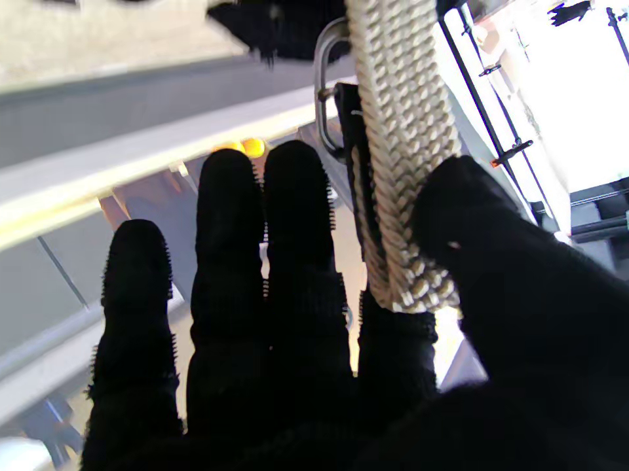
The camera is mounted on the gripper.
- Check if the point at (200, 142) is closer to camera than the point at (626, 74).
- yep
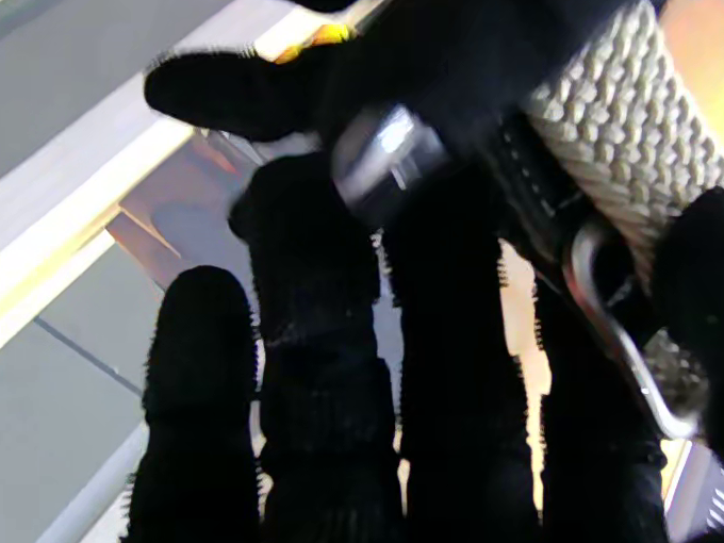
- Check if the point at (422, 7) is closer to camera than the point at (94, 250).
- yep
